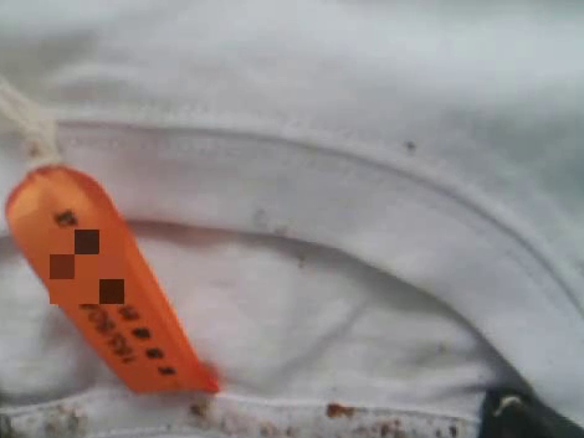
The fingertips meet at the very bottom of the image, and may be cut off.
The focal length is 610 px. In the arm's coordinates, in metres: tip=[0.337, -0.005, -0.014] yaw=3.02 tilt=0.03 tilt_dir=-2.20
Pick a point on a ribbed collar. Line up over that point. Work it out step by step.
Ribbed collar: at (250, 436)
Spot straight below the gripper: (242, 416)
Gap right in the picture ≈ 0.002 m
Gap up in the picture ≈ -0.005 m
Picture right, in the arm's axes = (cos(yaw), sin(yaw)) = (cos(3.02), sin(3.02)) = (-0.993, 0.121)
Picture up, in the arm's axes = (-sin(yaw), cos(yaw)) = (-0.121, -0.993)
Move = gap right × picture right + gap up × picture up = 0.002 × (-0.993, 0.121) + (-0.005) × (-0.121, -0.993) = (-0.001, 0.005) m
New position = tip + move = (0.337, -0.005) + (-0.001, 0.005) = (0.336, 0.000) m
Distance to move = √((-0.001)² + 0.005²) = 0.005 m
Lined up already (within 0.02 m)? 0.005 < 0.02, so yes
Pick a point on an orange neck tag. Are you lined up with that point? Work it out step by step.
Orange neck tag: at (108, 286)
Spot straight below the gripper: (242, 416)
Gap right in the picture ≈ -0.023 m
Gap up in the picture ≈ 0.032 m
Picture right, in the arm's axes = (cos(yaw), sin(yaw)) = (cos(3.02), sin(3.02)) = (-0.993, 0.121)
Picture up, in the arm's axes = (-sin(yaw), cos(yaw)) = (-0.121, -0.993)
Move = gap right × picture right + gap up × picture up = -0.023 × (-0.993, 0.121) + 0.032 × (-0.121, -0.993) = (0.019, -0.035) m
New position = tip + move = (0.337, -0.005) + (0.019, -0.035) = (0.356, -0.040) m
Distance to move = √(0.019² + (-0.035)²) = 0.040 m
Lined up (within 0.02 m)? 0.040 ≥ 0.02, so no
